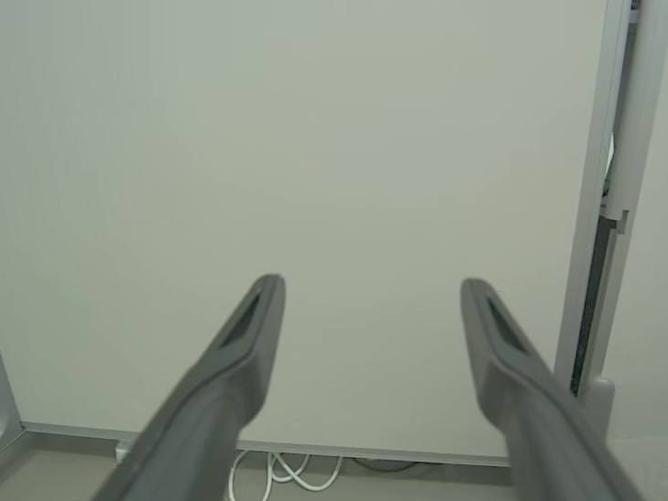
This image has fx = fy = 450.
As far as I can tell, pixel 662,259 is 576 millimeters from the camera.
Of pixel 136,256 and pixel 552,241, nearest the camera position is pixel 552,241.
A string stretched from pixel 662,259 to pixel 552,241 would measure 157 millimeters.
